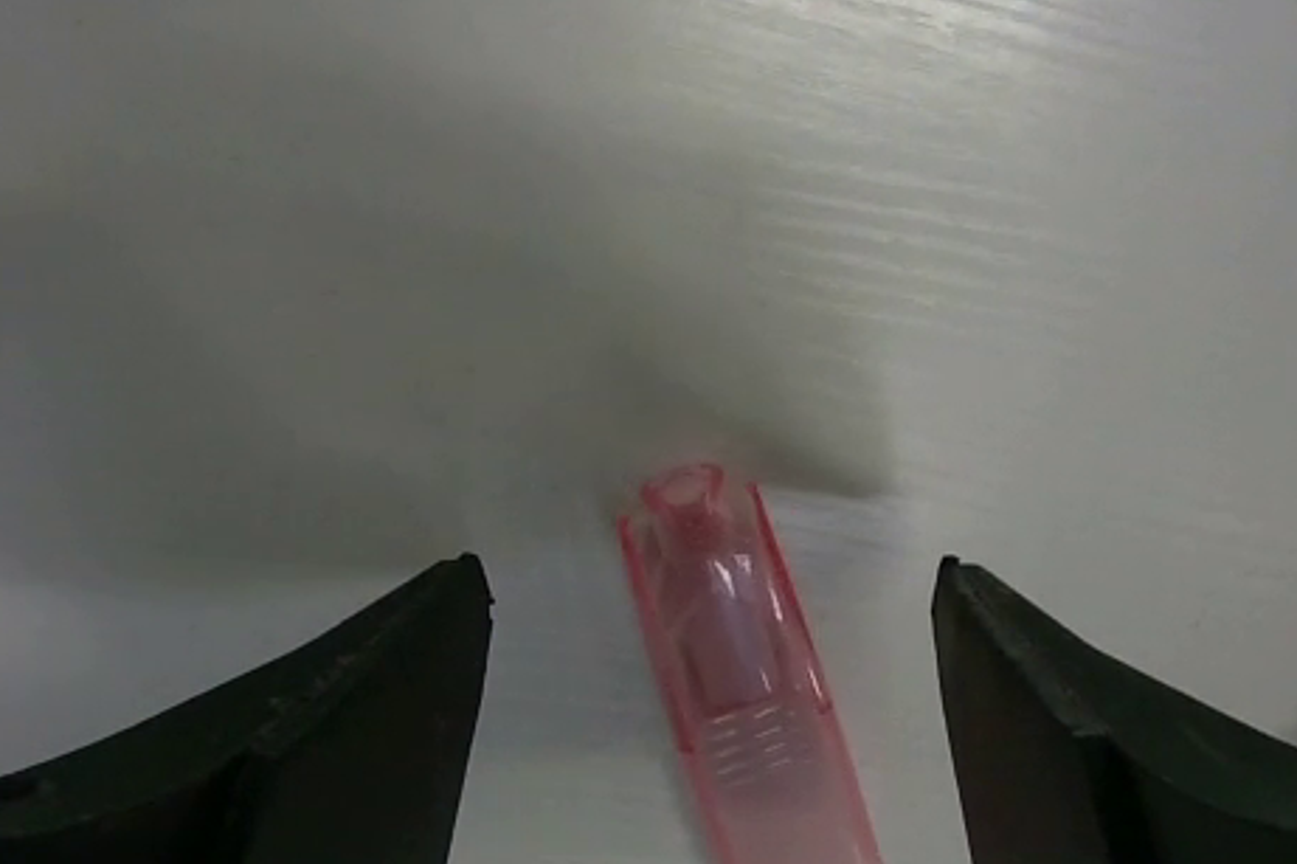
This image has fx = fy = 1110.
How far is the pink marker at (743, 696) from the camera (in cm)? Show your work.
True size ≈ 2.4 cm
Opposite edges: (671, 720), (818, 672)
Size in pixels = sqrt((818 - 671)^2 + (720 - 672)^2) = 155 px
Depth = focal length * true size / size in pixels = 1110 * 2.4 / 155 = 17.2 cm
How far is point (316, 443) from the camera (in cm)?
14.5
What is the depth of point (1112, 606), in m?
0.182
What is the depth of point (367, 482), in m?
0.149
